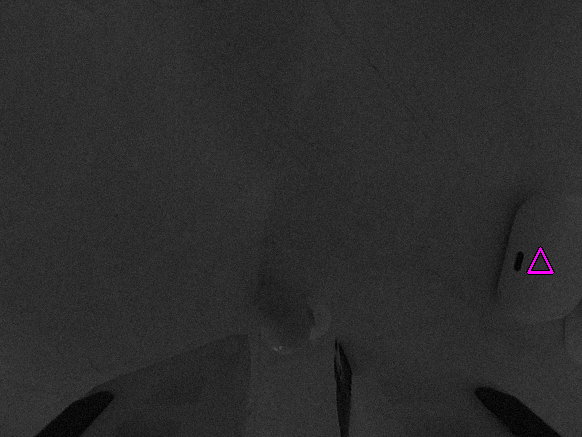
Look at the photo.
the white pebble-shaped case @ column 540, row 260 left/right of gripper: right
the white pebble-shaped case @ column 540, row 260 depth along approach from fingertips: 5.7 cm
